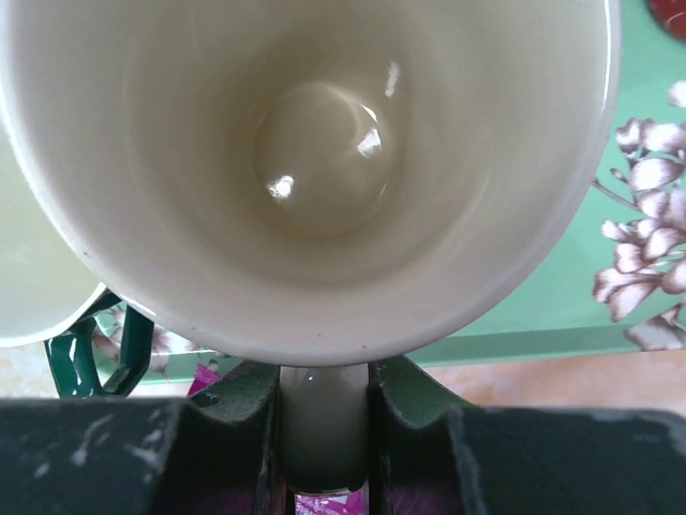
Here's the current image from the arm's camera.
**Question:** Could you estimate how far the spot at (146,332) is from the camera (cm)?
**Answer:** roughly 19 cm

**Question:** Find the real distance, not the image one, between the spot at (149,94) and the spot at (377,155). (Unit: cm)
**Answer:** roughly 8 cm

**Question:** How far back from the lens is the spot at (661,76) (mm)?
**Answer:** roughly 231 mm

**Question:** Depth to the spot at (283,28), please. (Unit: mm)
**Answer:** roughly 117 mm

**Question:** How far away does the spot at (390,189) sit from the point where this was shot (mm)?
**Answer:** roughly 142 mm

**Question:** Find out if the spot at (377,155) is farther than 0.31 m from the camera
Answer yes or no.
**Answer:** no

